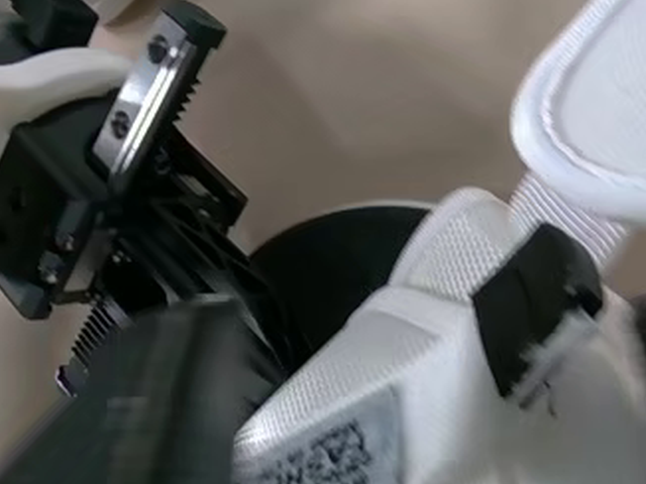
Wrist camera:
<question>Could you estimate how far the point at [442, 483] is from the camera? (Unit: inches) Leave out the unit.</question>
<answer>4.1</answer>
<question>Determine the additional camera distance of the point at [256, 284] over the point at [421, 419]. (Unit: inches) Leave out the unit.</question>
<answer>2.9</answer>
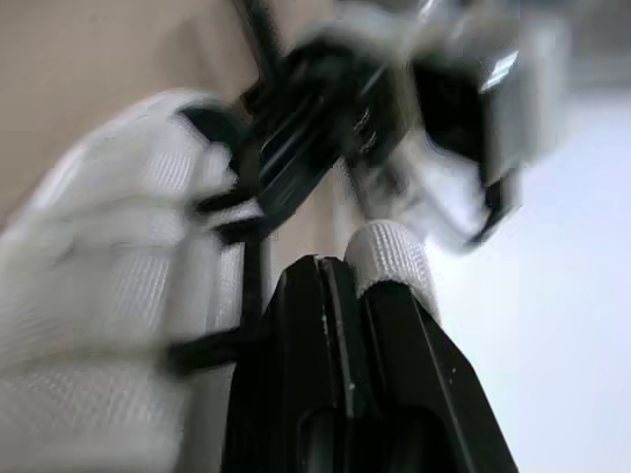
<question>Could you estimate how far the white strap @ [387, 261] is from the camera? (Unit: inches) Leave out the unit.</question>
<answer>3.0</answer>
